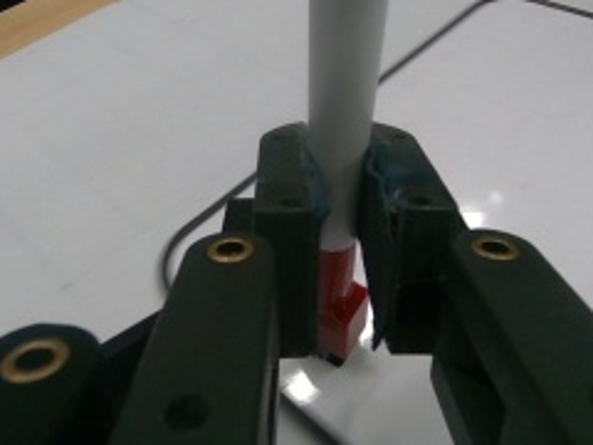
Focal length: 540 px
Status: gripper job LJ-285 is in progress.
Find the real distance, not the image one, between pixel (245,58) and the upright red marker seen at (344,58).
Approx. 6.6 inches

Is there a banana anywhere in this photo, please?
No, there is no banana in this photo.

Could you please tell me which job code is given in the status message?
The job code is LJ-285.

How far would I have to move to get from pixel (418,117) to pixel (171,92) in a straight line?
Approx. 4.2 inches

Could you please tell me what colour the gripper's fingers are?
The gripper's fingers are a very dark, nearly black colour.

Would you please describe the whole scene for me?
Two dark gripper fingers are holding an upright white rod with a red lower end above a shiny white surface. A red, angular piece is visible at the bottom of the rod, and a dark cable runs across the surface behind the gripper. A strip of wood-coloured edging shows in the top left corner.

